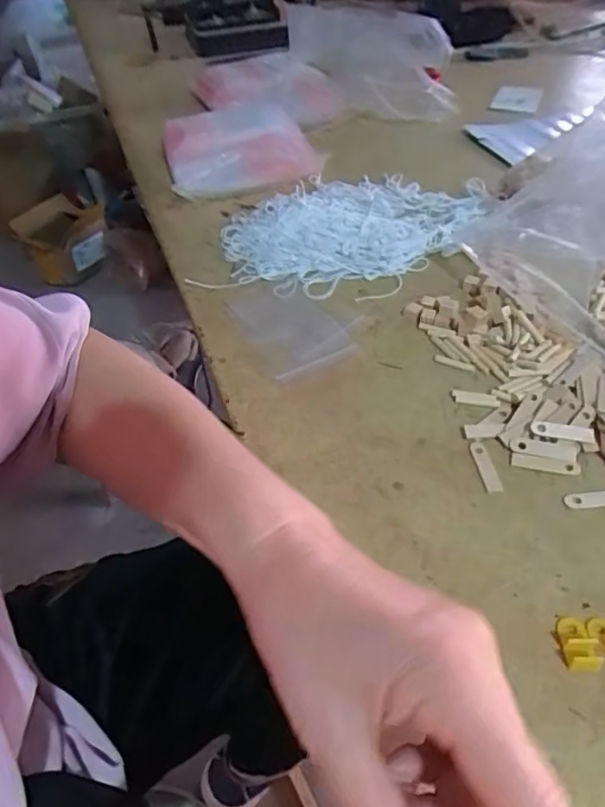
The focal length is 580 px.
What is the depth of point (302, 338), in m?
0.469
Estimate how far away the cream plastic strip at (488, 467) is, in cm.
36.1
